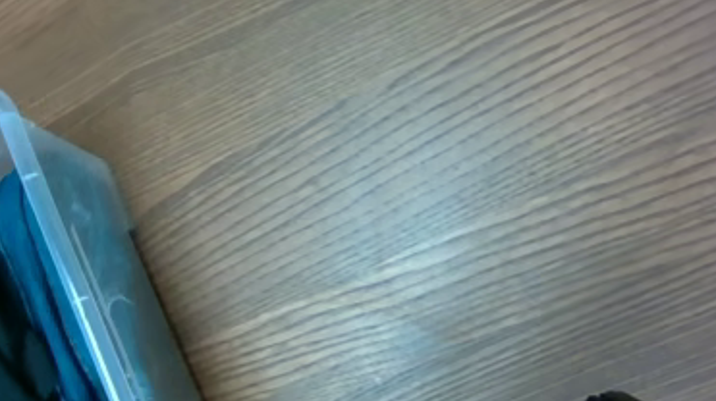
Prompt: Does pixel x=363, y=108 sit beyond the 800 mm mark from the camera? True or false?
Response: False

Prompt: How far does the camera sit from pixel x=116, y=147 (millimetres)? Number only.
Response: 488

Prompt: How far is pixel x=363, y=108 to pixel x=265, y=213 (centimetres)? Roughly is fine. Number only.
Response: 11

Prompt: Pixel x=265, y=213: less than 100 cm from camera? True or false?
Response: True

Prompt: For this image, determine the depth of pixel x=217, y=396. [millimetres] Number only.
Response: 452

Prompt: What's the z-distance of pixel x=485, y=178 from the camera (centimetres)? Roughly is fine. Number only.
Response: 44

